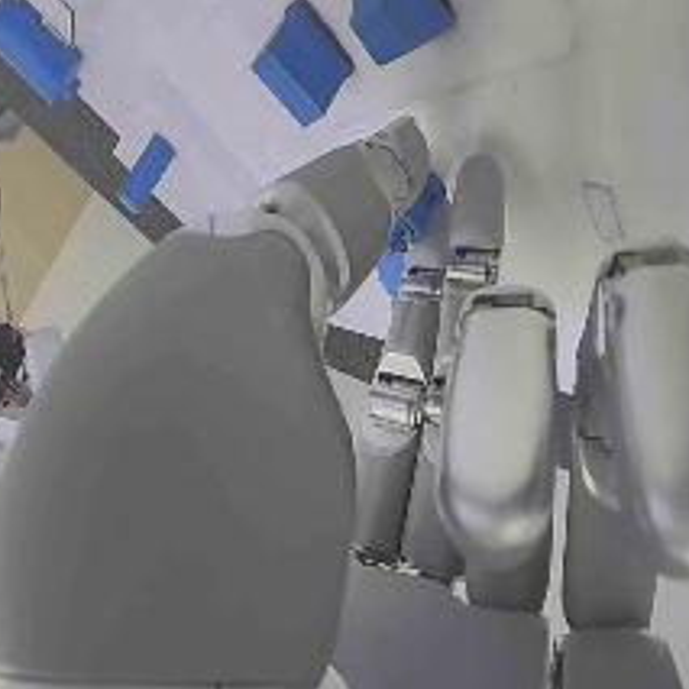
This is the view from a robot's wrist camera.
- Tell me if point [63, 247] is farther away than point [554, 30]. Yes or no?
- yes
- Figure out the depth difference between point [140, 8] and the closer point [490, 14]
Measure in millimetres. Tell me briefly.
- 69 mm.
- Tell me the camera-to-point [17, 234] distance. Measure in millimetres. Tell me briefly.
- The depth is 1308 mm.
